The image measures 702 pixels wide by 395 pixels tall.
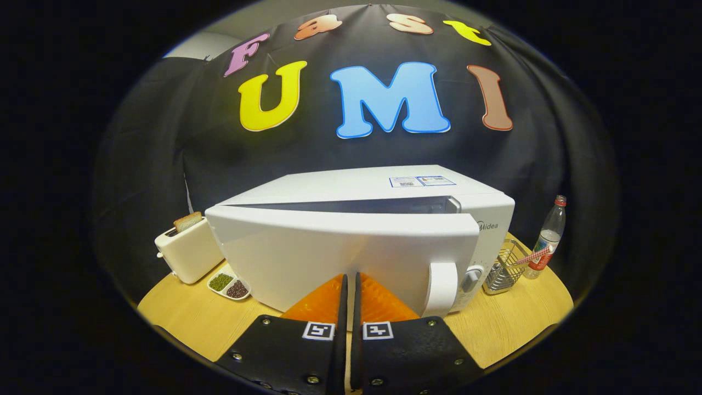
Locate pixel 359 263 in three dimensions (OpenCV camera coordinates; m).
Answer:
(0.003, 0.052, 0.133)

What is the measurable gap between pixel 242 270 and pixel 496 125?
745 mm

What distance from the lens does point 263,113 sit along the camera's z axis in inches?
19.99

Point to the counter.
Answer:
[510,323]

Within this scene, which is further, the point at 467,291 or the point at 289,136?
the point at 289,136

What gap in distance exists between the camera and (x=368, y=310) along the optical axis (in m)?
0.088

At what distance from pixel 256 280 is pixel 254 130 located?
0.590 metres

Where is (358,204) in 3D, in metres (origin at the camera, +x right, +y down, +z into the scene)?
(0.002, 0.000, 0.169)

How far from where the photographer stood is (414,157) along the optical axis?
0.484 metres

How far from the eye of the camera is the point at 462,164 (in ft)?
1.495

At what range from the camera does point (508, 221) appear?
13.3 cm

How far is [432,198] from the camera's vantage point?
159mm

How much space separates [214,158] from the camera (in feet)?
1.865

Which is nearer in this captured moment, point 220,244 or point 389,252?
point 389,252

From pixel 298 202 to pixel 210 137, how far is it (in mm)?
761

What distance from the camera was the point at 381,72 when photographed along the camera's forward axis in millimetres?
408

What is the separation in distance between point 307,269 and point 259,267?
0.260ft

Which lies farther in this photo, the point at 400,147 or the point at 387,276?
the point at 400,147
